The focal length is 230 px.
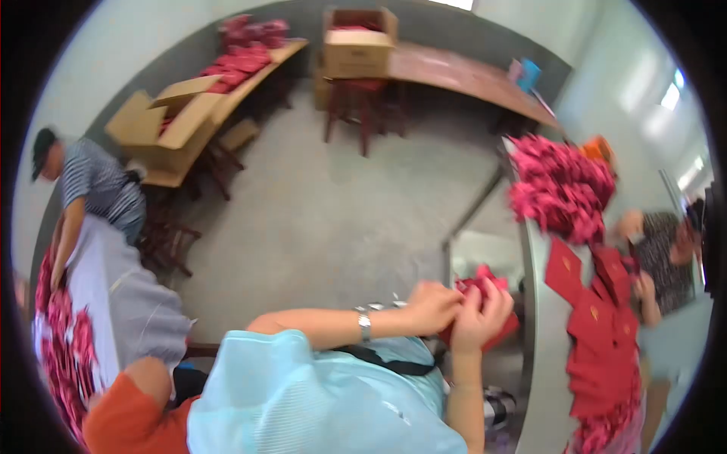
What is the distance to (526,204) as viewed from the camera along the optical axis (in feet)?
1.597

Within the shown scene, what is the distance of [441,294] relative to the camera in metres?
0.345

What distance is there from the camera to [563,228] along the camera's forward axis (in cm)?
43.4

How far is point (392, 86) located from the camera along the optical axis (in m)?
1.433

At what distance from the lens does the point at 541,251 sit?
0.447 m

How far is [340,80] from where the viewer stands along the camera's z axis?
55.65 inches

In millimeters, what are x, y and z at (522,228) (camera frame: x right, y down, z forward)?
(397, -27, 498)

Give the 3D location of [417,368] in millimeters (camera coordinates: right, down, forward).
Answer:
(85, 221, 344)

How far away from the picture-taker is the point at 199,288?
3.871 feet

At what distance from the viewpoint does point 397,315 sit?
1.089 ft

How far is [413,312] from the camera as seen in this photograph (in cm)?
33.1

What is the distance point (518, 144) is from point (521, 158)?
6.1cm

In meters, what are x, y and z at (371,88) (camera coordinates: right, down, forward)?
(0.034, -1.088, 1.423)

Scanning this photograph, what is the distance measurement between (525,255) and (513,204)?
0.151m
